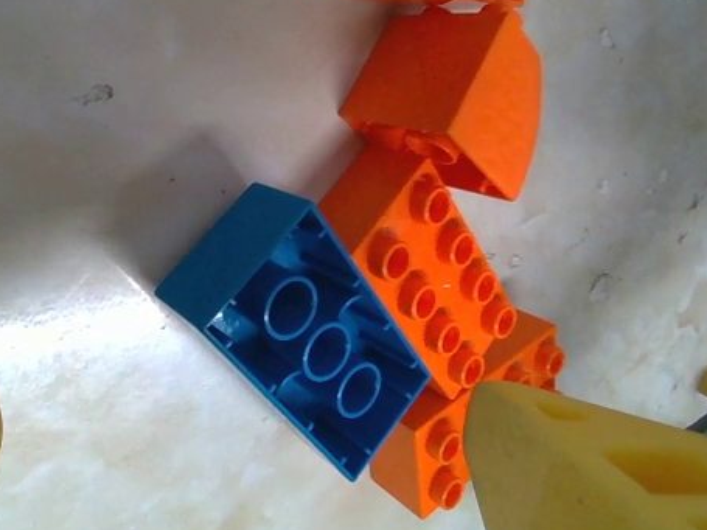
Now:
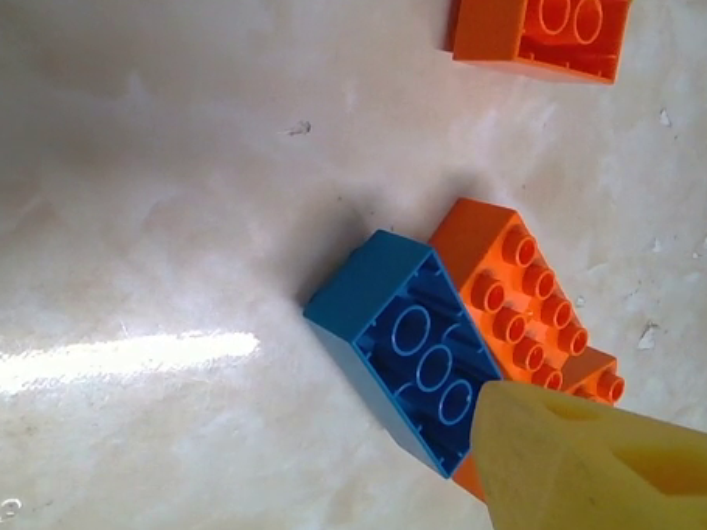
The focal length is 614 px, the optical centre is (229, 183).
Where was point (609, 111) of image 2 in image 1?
[536, 35]
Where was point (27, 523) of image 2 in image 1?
out of view
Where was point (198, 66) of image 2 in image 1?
out of view
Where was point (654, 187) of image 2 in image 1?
[598, 120]
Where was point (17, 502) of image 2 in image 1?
out of view
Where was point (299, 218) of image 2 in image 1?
[113, 210]
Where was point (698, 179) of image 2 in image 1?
[649, 106]
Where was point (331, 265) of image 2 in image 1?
[171, 262]
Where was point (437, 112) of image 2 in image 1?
[301, 55]
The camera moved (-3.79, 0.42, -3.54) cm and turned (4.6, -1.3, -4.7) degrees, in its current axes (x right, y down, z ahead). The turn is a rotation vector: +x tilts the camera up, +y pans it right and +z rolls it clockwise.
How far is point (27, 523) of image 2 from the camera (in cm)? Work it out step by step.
Match in image 1: out of view, so can't triangulate
Depth ≈ 13.0 cm
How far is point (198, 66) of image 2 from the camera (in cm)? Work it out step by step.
Match in image 1: out of view, so can't triangulate
Depth ≈ 13.2 cm
